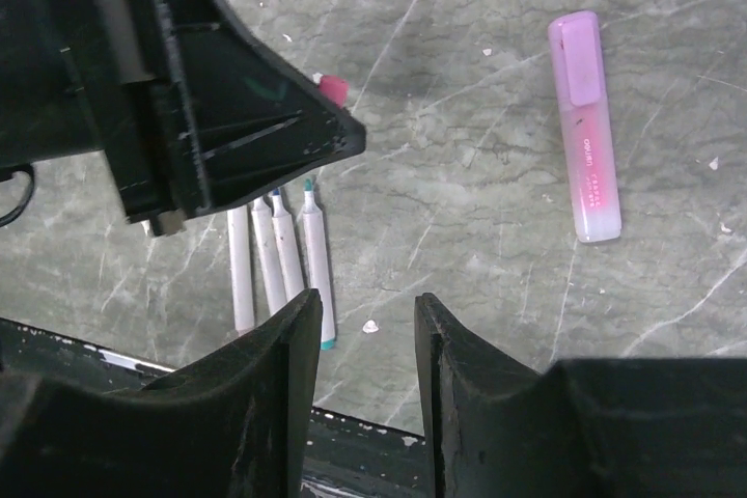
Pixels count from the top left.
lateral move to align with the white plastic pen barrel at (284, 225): left: 2.3 inches
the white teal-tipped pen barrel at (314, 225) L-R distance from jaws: left: 1.6 inches
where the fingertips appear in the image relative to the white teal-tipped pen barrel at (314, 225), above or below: below
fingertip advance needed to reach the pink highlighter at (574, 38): 5.4 inches
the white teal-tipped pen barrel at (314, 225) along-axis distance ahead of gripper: 4.4 inches
